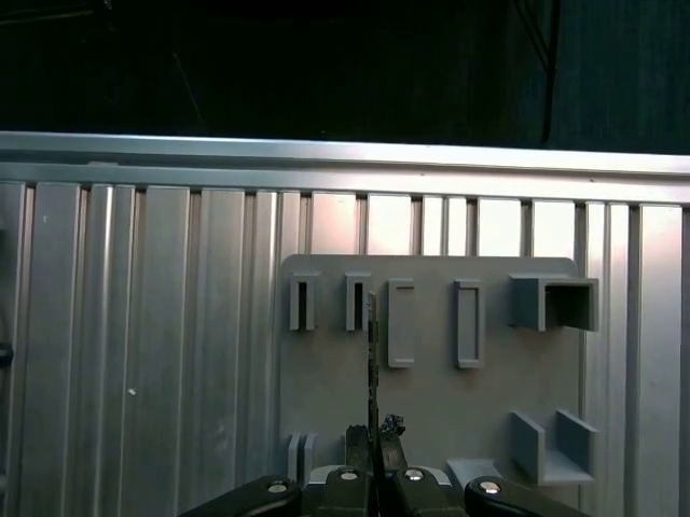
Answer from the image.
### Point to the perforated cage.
No perforated cage in view, so I can't say.

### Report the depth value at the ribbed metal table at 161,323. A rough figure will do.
I'd say 12 inches.

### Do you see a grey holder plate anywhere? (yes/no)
Yes.

